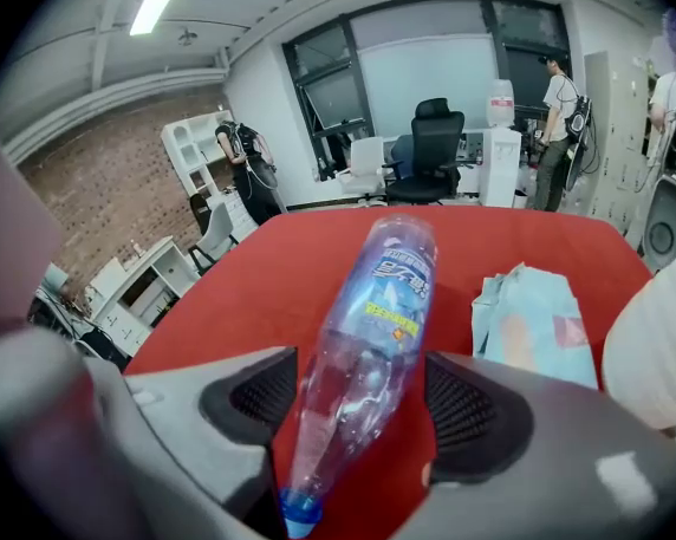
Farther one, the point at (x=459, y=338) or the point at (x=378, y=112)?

My answer is the point at (x=378, y=112).

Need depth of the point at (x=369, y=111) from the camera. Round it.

The point at (x=369, y=111) sits about 186 centimeters away.

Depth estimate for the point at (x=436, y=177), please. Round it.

It's roughly 139 centimeters from the lens.

